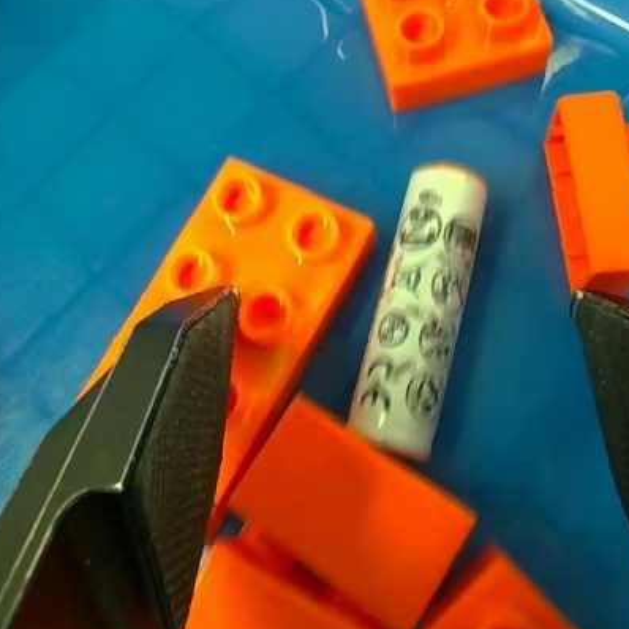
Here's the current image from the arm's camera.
Prompt: How long is the silver battery at (x=422, y=310), measured along its longest visible side?
Response: I'd put the silver battery at (x=422, y=310) at 5 centimeters.

